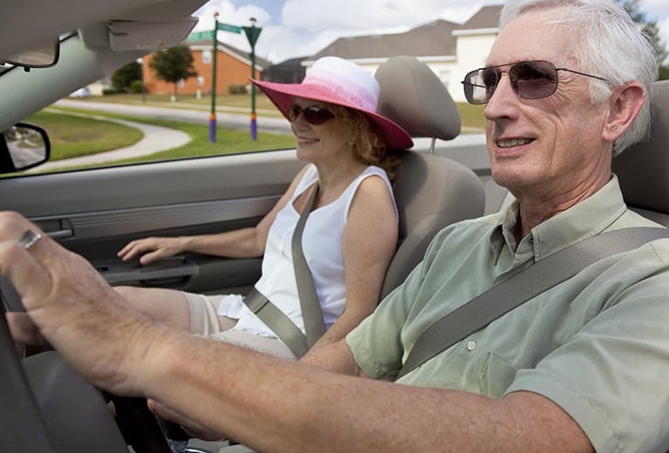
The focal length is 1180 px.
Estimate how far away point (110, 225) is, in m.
3.160
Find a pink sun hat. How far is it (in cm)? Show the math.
Location: (340, 93)
Edges: (251, 79), (413, 142)
Span in the image = √((413 − 251)² + (142 − 79)²) = 174 px
Physical span ≈ 43.4 cm
Distance from the camera = focal length × physical span ÷ span in the image = 1180 × 43.4 ÷ 174 = 294.3 cm
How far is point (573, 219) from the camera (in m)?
2.186
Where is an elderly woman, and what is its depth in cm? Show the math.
Location: (328, 226)
Edges: (221, 339), (378, 88)
Span in the image = √((378 − 221)² + (339 − 88)²) = 296 px
Physical span ≈ 73.6 cm
Distance from the camera = focal length × physical span ÷ span in the image = 1180 × 73.6 ÷ 296 = 293.4 cm
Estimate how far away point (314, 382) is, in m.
1.830
